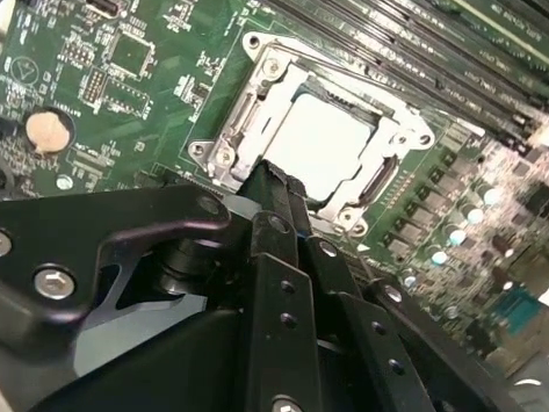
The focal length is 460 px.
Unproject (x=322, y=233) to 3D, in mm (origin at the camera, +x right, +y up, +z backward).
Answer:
(25, -15, -250)

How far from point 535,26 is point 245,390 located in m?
0.21

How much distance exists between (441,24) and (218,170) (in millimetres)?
118

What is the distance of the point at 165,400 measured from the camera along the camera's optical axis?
6.5 centimetres

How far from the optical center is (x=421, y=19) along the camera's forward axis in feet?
0.66

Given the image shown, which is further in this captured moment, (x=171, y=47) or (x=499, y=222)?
(x=499, y=222)

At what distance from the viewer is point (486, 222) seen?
254 mm

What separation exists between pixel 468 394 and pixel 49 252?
0.09 m

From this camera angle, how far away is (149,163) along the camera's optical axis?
0.737 ft

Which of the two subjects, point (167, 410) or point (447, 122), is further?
point (447, 122)

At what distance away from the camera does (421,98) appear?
8.65 inches

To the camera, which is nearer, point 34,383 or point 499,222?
point 34,383

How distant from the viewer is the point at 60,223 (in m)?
0.08

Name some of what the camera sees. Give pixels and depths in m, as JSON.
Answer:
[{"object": "green motherboard", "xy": [122, 51], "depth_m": 0.201}, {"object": "cpu", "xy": [323, 139], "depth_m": 0.217}]

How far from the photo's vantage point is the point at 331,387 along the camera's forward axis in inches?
3.31

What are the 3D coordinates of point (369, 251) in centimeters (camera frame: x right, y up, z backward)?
(5.2, -2.5, -25.8)

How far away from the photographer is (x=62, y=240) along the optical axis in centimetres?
7.8

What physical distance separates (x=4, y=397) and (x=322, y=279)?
7.4 cm
